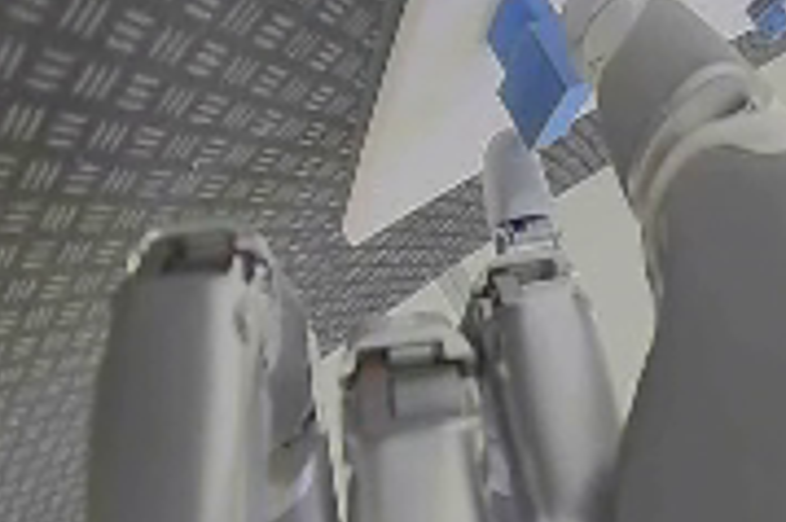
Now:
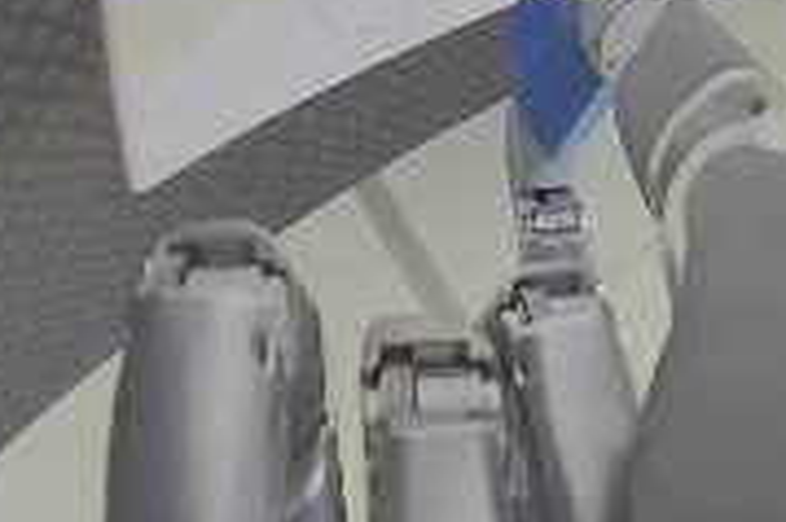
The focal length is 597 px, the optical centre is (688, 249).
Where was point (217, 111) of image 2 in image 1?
[422, 180]
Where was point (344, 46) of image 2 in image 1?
hidden
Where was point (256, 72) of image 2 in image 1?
[463, 144]
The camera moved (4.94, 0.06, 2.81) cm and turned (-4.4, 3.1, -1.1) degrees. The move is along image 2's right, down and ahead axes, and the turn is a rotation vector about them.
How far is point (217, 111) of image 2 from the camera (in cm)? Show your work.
In image 1: (422, 180)
Lens distortion: too large to triangulate
Depth ≈ 15.0 cm
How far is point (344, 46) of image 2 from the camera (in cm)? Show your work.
In image 1: hidden, so can't triangulate
Depth ≈ 18.6 cm
